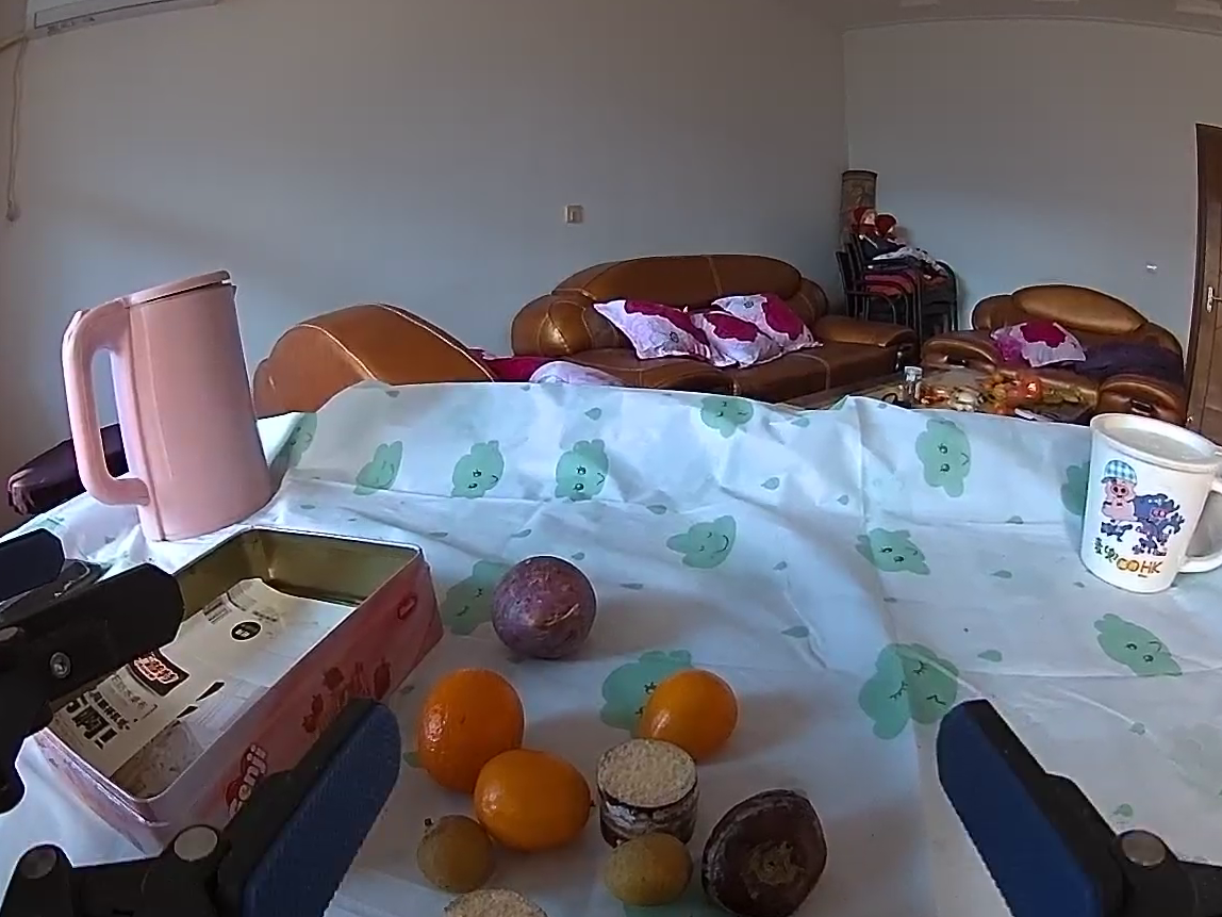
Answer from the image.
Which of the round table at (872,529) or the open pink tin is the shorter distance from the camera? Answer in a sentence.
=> The open pink tin is closest.
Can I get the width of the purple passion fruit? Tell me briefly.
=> 2.0 in, roughly.
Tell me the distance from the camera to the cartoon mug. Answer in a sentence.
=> The depth is 12.6 in.
